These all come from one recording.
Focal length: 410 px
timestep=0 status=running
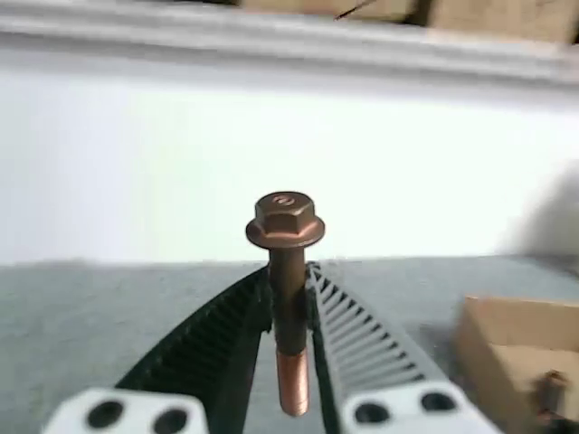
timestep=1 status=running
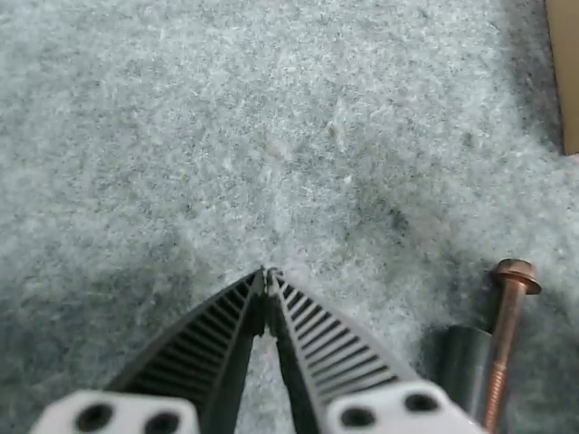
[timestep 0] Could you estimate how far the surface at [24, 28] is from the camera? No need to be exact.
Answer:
356 mm.
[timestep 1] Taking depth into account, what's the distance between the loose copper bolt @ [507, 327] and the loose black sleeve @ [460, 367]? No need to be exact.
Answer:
28 mm.
